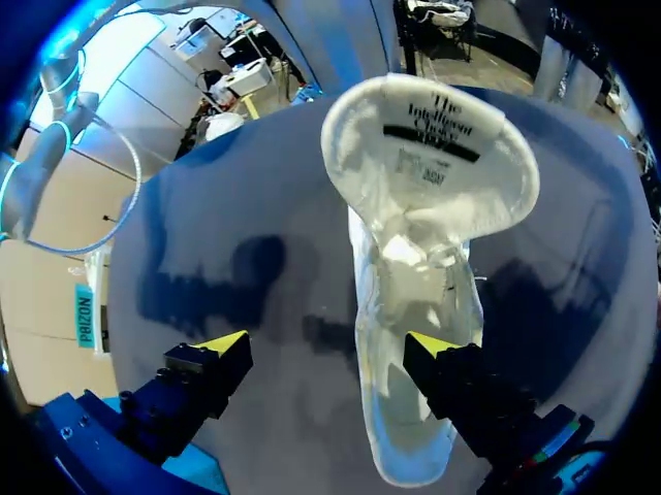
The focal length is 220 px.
From where this photo was taken, how far away is the tongue at 428,155? Report lengths in cm.

6.7 centimeters.

Give me the depth of the spot at 203,177. Report lengths in cm.

34.1 centimeters.

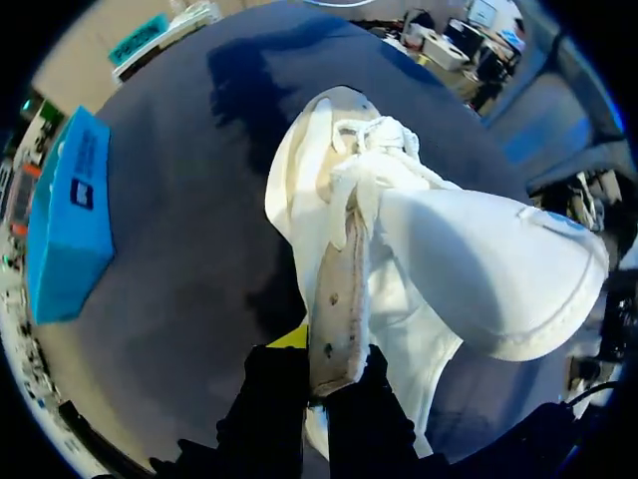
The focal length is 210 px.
From where this photo was taken, how far away is the spot at 164,156? Report lengths in cm.

24.1 centimeters.

Give me the depth of the spot at 421,100. Report lengths in cm.

24.6 centimeters.

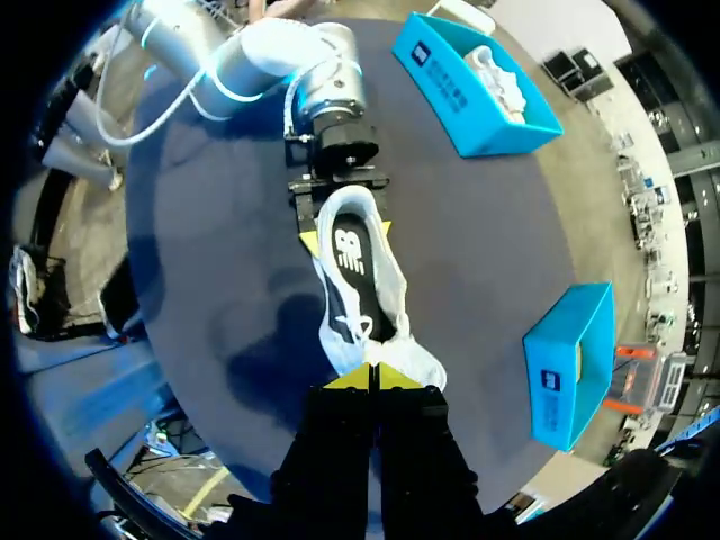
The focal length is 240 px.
From where this photo was taken, how far away is the black insole at 351,264? Report lengths in cm.

30.2 centimeters.

Give me the depth of the spot at 377,240. Report lengths in cm.

27.7 centimeters.

